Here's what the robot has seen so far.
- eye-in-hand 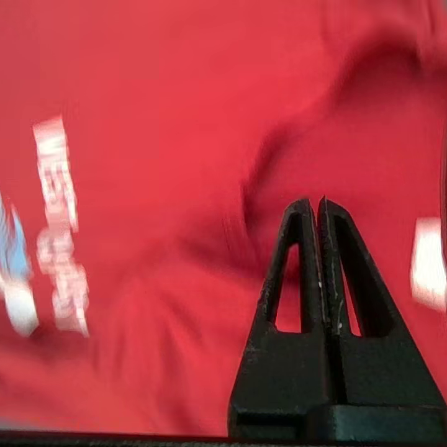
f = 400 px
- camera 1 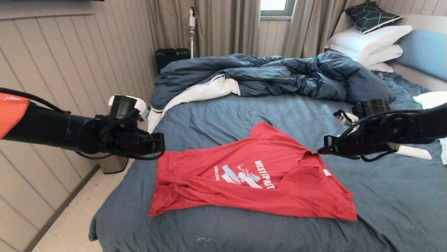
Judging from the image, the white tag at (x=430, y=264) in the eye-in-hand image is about 4.2 centimetres long.
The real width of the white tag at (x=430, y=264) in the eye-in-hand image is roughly 1.5 centimetres.
